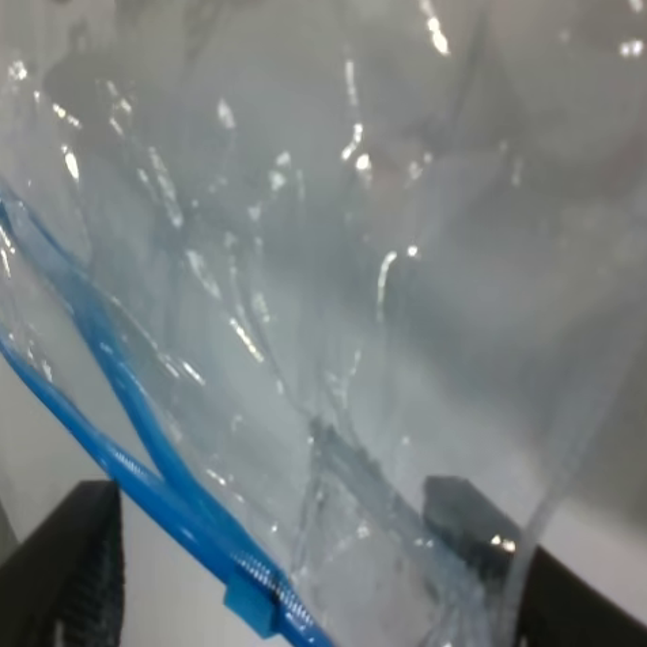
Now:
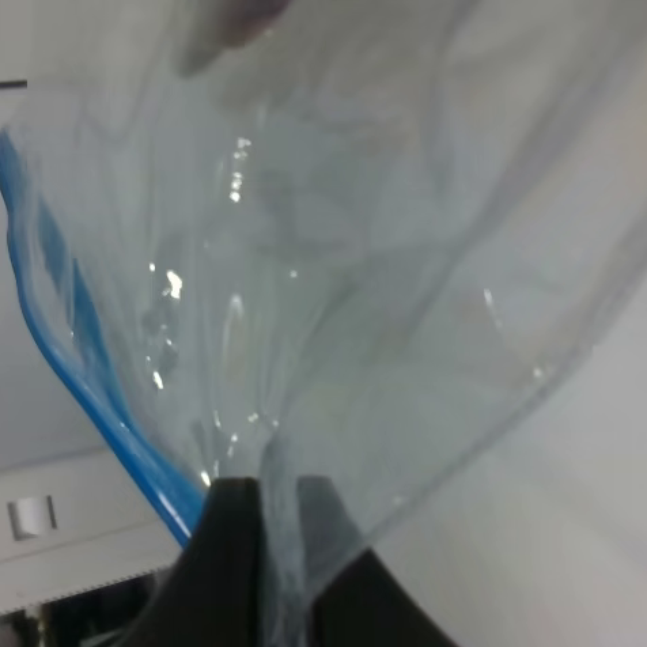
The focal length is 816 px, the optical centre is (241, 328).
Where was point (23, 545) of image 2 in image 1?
out of view
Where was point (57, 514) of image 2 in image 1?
out of view
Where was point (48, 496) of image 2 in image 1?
out of view
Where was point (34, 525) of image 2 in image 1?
out of view
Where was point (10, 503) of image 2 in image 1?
out of view
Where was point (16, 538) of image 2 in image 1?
out of view
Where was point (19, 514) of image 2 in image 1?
out of view
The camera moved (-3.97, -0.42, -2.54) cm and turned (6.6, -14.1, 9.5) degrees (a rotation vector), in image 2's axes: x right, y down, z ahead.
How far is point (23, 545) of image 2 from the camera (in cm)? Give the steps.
In image 1: out of view, so can't triangulate
Depth ≈ 131.2 cm
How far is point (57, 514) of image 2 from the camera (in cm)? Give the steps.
In image 1: out of view, so can't triangulate
Depth ≈ 130.8 cm
